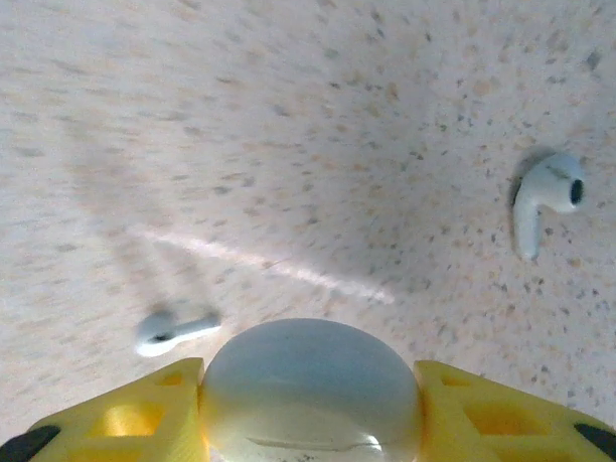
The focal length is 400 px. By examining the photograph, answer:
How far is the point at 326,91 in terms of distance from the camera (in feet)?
0.377

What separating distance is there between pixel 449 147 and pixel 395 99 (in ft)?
0.070

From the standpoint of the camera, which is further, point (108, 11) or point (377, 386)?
point (108, 11)

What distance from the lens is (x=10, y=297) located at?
166 mm

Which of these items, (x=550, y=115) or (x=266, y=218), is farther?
(x=266, y=218)

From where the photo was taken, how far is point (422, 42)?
0.348 ft

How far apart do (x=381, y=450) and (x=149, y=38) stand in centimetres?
12.5

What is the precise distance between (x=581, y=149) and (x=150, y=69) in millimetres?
128

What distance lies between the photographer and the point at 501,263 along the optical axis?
0.125 meters

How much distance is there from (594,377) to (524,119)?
9.5cm

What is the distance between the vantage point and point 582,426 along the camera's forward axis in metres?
0.061

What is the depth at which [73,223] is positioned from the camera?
5.77 inches

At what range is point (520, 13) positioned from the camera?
100 mm

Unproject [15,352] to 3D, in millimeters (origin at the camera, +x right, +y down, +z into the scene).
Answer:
(-135, 56, 178)

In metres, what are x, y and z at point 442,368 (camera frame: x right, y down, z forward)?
(0.029, 0.030, 0.084)

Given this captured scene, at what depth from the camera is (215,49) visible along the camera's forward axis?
0.378 feet

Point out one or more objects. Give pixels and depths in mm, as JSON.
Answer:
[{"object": "white case", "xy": [311, 394], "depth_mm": 76}]

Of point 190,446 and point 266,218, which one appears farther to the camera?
point 266,218
